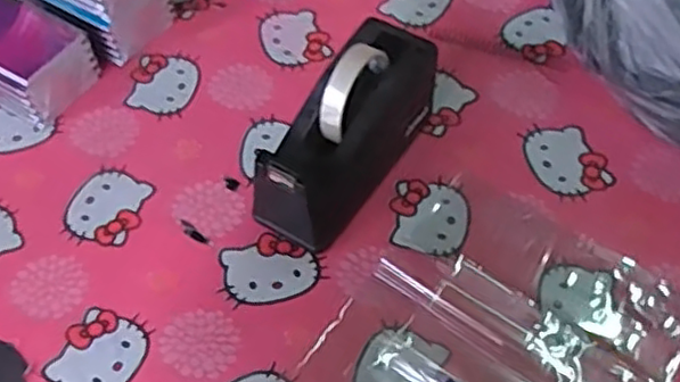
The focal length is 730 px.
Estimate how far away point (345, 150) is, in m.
0.605
